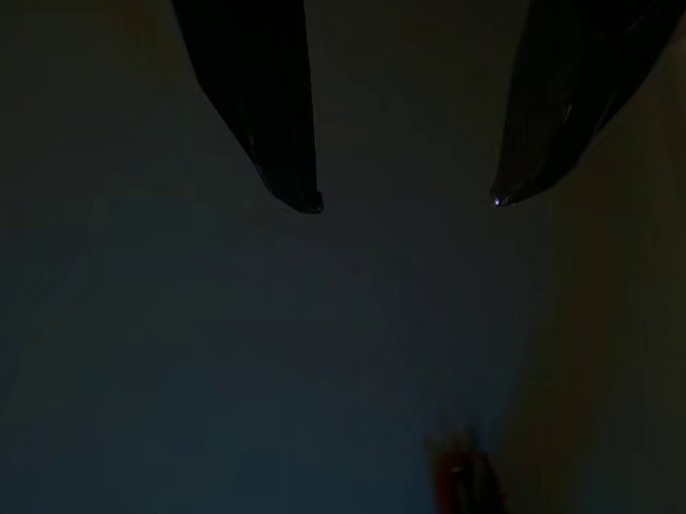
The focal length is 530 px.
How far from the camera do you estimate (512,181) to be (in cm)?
10.2

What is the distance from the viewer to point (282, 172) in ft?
0.31

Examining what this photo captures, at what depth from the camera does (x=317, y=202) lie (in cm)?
10.4

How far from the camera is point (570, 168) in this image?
90 millimetres
